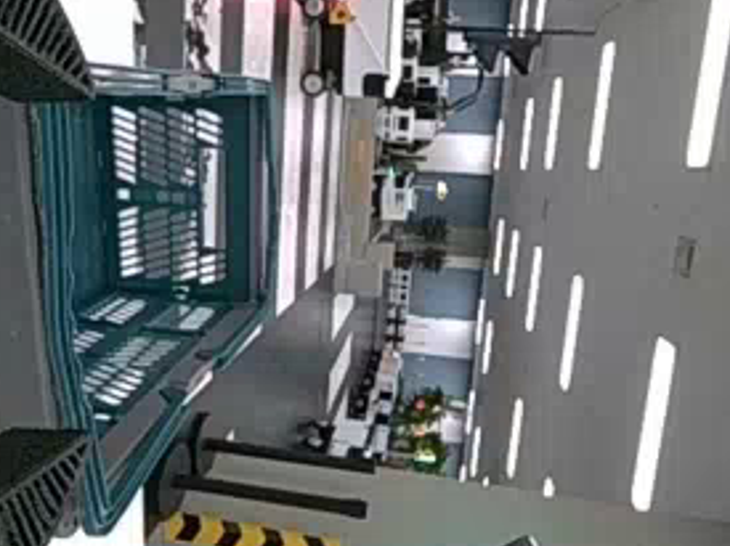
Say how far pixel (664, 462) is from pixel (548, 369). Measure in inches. I get 133.7 inches.
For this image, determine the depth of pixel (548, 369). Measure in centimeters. I'd estimate 729.2 centimeters.
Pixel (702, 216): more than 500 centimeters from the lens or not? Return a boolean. False
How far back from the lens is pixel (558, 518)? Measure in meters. Looks like 2.886 meters.
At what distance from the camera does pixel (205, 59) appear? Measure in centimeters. Its depth is about 250.6 centimeters.
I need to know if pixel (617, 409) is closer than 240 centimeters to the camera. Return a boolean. False
